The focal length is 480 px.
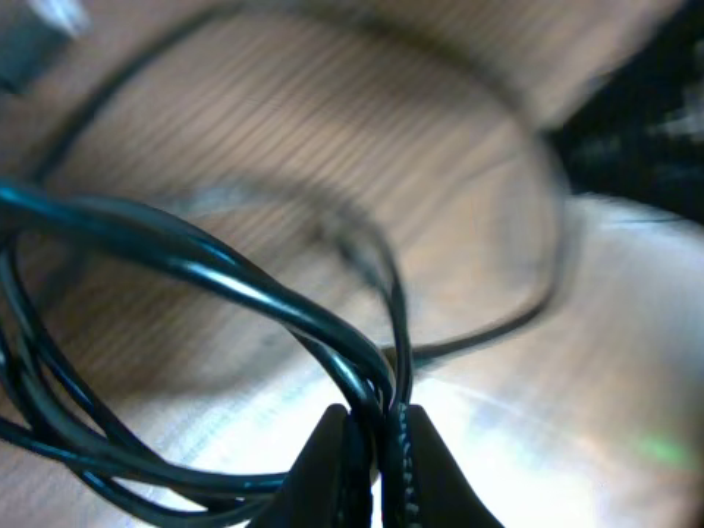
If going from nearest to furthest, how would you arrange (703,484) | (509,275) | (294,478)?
(294,478)
(509,275)
(703,484)

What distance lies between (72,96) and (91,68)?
0.012 metres

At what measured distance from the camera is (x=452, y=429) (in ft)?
0.661

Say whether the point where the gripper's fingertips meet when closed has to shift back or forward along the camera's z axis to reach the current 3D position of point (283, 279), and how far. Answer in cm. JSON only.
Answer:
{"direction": "forward", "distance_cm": 9.0}

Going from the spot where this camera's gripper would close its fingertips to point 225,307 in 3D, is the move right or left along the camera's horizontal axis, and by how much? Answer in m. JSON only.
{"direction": "left", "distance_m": 0.050}

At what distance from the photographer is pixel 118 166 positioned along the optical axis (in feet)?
0.558

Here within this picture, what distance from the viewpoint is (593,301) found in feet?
0.780

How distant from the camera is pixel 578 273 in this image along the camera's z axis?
0.236 m

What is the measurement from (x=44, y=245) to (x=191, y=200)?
0.048 metres

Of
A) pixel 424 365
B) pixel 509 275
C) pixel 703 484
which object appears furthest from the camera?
pixel 703 484

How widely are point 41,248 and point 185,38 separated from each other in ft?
0.302

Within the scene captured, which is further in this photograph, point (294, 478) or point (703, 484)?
point (703, 484)

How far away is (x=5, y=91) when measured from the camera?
0.529ft

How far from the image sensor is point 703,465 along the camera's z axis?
250 millimetres

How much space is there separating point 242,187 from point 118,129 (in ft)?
0.152

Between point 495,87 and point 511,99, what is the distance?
11 millimetres

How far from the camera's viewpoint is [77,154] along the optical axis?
0.166 metres

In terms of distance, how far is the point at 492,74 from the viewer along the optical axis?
0.766 ft

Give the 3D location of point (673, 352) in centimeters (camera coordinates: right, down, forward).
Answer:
(17.9, 4.9, 25.3)

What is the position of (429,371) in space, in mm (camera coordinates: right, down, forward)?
(33, 46, 201)

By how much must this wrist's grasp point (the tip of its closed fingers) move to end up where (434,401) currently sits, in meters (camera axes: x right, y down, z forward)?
(0.031, 0.024, 0.105)

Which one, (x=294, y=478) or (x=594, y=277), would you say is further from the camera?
(x=594, y=277)

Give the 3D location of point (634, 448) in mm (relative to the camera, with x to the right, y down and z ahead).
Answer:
(145, 95, 235)

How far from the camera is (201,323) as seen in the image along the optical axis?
173 millimetres

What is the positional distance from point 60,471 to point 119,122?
0.383 feet

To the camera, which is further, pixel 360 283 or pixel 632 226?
pixel 632 226

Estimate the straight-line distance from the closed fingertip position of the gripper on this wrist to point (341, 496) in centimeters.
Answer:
2.9
